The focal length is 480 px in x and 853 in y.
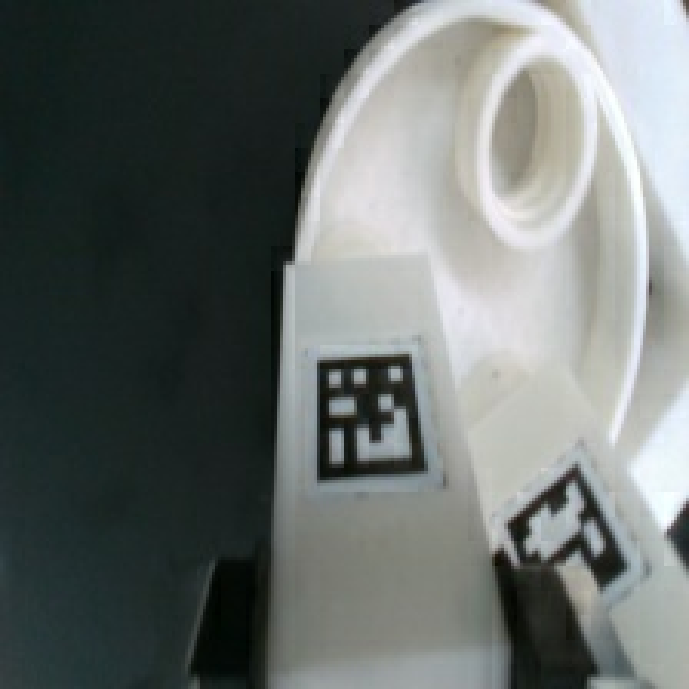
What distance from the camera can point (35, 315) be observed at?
0.517ft

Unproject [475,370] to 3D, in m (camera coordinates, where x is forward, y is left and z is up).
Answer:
(0.163, -0.042, -0.006)

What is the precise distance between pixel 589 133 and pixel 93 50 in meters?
0.141

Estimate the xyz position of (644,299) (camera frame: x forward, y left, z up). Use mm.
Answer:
(138, -83, 6)

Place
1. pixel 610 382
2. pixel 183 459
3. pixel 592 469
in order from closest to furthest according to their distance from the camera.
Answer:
pixel 592 469 → pixel 610 382 → pixel 183 459

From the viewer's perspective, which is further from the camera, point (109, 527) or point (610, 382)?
point (109, 527)

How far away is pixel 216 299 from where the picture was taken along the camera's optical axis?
0.527ft

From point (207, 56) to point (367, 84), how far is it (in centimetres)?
5.4

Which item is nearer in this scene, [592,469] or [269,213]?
[592,469]

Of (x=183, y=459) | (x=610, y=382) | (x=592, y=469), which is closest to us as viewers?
(x=592, y=469)

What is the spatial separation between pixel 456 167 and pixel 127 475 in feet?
0.411

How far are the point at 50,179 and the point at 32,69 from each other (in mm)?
19

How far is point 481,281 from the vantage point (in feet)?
0.518

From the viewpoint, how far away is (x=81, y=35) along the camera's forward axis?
14.3cm

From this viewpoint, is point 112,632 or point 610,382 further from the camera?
point 112,632

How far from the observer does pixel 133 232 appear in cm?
15.5

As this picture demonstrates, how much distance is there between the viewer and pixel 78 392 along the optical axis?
163 mm

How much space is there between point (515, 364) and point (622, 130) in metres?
0.051

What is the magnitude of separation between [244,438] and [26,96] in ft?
0.291

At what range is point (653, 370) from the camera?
0.511 ft

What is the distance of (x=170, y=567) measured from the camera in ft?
0.582

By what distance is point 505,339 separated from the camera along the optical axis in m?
0.162

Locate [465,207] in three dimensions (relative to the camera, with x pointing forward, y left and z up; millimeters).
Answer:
(152, -37, 23)
